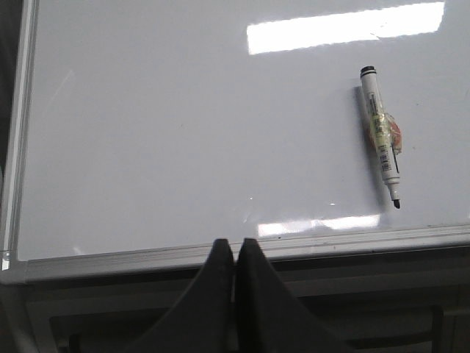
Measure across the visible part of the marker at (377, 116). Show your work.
Real size ≈ 13.7 cm
Endpoints: (368, 66), (395, 207)
Size in the image = √((395 - 368)² + (207 - 66)²) = 144 px
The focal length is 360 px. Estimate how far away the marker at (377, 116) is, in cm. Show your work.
Distance from the camera = focal length × real size / size in the image = 360 × 13.7 / 144 = 34.2 cm
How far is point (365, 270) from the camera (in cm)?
34.5
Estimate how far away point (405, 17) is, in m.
0.398
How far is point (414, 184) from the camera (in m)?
0.341
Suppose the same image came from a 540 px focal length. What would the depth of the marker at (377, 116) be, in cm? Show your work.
Distance from the camera = focal length × real size / size in the image = 540 × 13.7 / 144 = 51.4 cm
